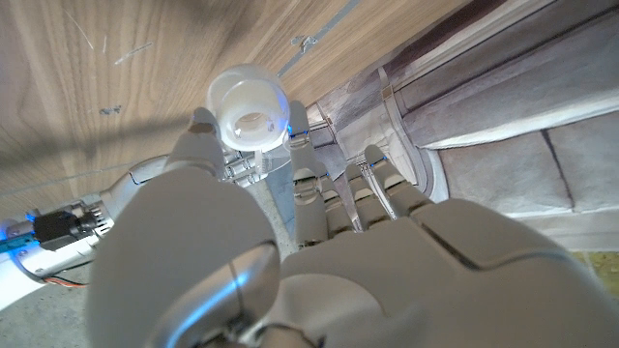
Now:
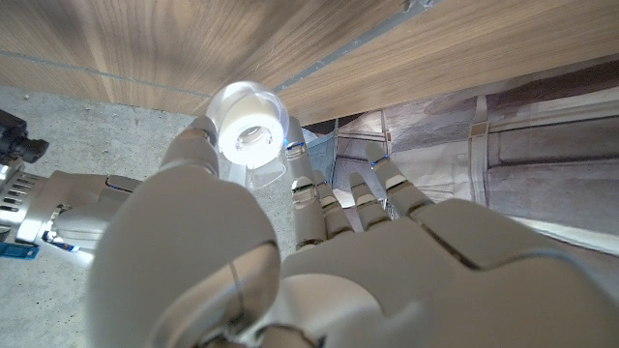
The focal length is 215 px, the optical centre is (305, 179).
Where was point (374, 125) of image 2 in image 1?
[315, 116]
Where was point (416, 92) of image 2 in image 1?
[335, 82]
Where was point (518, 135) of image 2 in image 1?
[411, 88]
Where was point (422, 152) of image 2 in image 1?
[357, 123]
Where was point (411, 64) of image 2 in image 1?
[322, 69]
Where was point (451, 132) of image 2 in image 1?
[370, 101]
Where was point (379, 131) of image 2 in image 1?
[321, 120]
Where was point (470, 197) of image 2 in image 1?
[400, 143]
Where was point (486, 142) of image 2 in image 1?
[394, 100]
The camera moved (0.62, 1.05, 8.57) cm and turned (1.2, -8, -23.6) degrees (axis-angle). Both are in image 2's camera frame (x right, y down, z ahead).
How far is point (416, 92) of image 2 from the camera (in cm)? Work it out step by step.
Match in image 1: (335, 82)
Lens distortion: small, but non-square pixels can throw off triangulation
Depth ≈ 41.1 cm
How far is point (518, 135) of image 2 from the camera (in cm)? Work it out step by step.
Match in image 1: (411, 88)
Lens distortion: small, but non-square pixels can throw off triangulation
Depth ≈ 32.8 cm
